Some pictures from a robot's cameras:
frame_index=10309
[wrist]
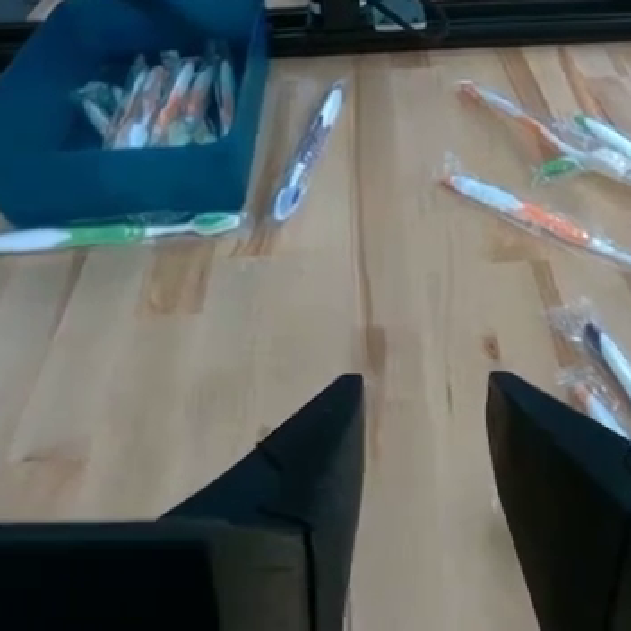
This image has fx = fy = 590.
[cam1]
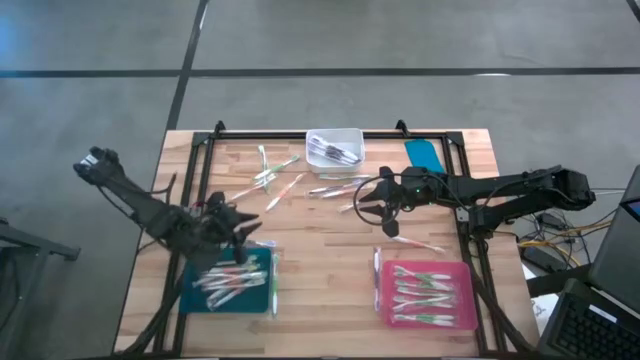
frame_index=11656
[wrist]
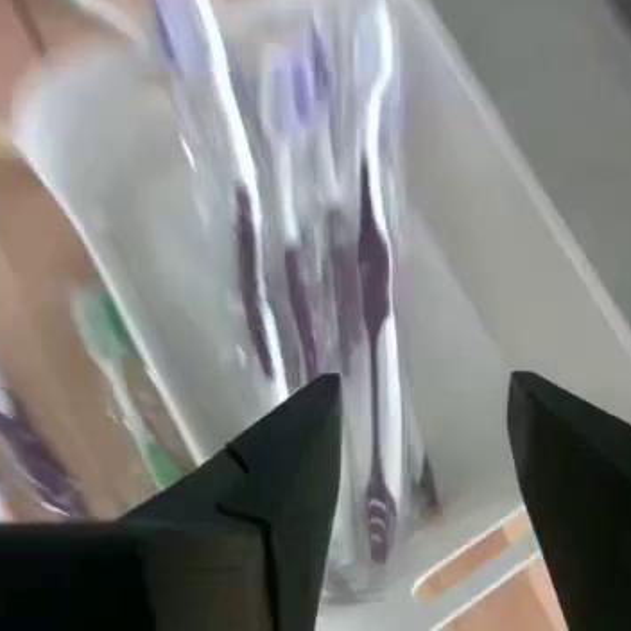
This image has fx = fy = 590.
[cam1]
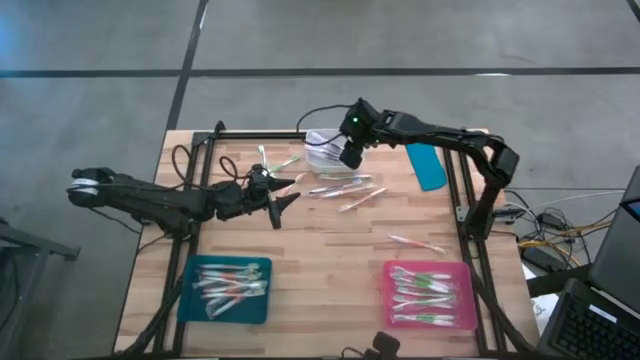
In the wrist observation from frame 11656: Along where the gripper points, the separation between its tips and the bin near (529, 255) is 10 centimeters.
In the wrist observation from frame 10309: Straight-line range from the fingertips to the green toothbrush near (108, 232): 36 centimeters.
